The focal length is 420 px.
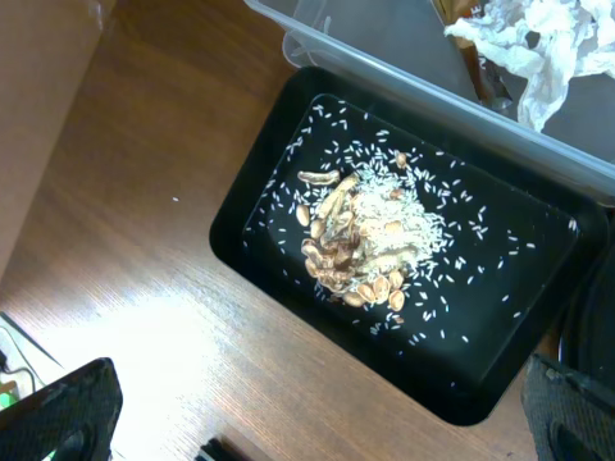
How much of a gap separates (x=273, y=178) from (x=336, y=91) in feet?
0.324

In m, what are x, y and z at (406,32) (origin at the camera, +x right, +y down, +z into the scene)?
(0.087, -0.173, 0.360)

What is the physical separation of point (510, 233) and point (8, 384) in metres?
2.130

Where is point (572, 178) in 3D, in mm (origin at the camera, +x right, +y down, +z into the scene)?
(185, -36, 281)

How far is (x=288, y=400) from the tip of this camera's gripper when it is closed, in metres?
0.323

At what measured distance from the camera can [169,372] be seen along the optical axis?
1.459 ft

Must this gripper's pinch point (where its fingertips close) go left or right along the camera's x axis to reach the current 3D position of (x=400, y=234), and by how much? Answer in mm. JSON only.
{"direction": "right", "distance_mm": 76}

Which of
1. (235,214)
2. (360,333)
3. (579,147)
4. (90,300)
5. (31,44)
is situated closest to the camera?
(579,147)

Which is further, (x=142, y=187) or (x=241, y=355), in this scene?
(x=142, y=187)

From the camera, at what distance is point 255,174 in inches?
15.33

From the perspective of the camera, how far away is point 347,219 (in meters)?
0.367

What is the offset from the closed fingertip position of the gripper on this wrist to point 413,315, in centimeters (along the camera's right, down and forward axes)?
(8.6, 3.8, 25.2)

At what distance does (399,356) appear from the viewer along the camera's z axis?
13.78 inches

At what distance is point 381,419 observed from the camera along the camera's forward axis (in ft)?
1.175

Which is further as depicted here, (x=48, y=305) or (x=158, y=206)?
(x=48, y=305)

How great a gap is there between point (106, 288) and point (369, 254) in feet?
1.016

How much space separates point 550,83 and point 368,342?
0.799 ft

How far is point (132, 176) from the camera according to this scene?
47.1 centimetres

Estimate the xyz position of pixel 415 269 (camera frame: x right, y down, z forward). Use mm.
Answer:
(91, 33, 347)

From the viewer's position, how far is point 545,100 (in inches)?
11.06

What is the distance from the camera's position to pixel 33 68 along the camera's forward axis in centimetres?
44.8

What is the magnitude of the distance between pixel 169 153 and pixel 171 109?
0.047 m

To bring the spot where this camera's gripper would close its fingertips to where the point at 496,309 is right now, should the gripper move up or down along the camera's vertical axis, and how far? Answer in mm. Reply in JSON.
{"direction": "down", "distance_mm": 29}

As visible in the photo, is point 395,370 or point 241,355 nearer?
point 395,370

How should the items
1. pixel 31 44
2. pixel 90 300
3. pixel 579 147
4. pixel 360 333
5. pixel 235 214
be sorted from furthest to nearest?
pixel 90 300 > pixel 31 44 > pixel 235 214 > pixel 360 333 > pixel 579 147

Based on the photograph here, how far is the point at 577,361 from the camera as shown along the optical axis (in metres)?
0.299
